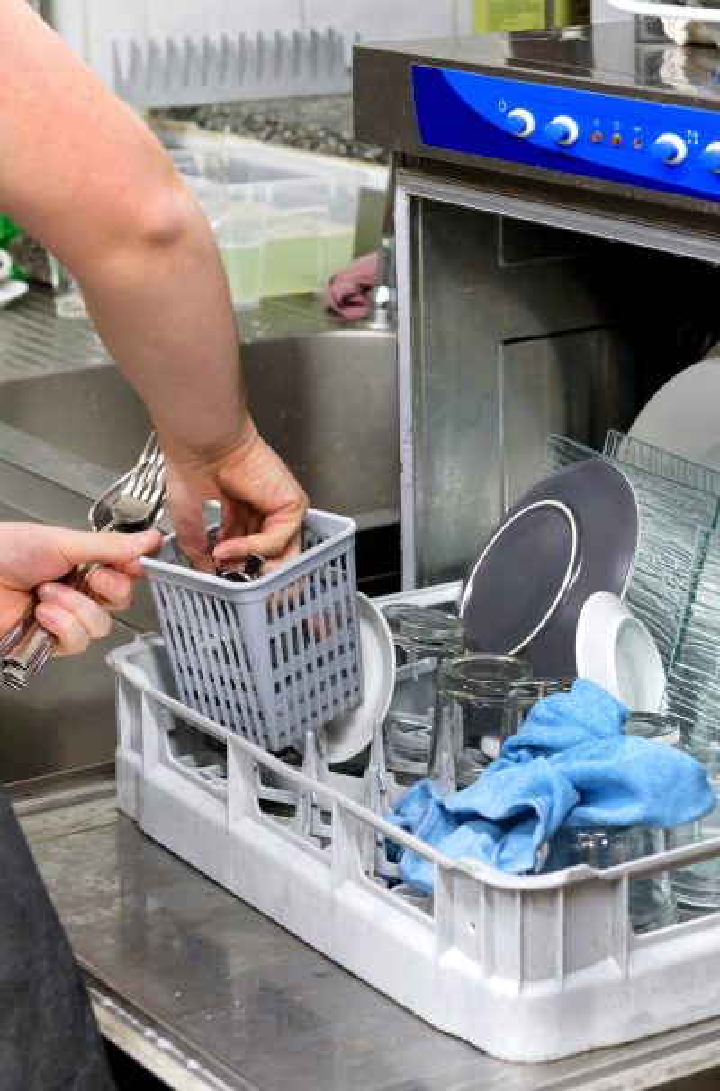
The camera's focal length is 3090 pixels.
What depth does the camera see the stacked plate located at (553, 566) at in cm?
234 cm

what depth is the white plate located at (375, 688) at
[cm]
226 cm

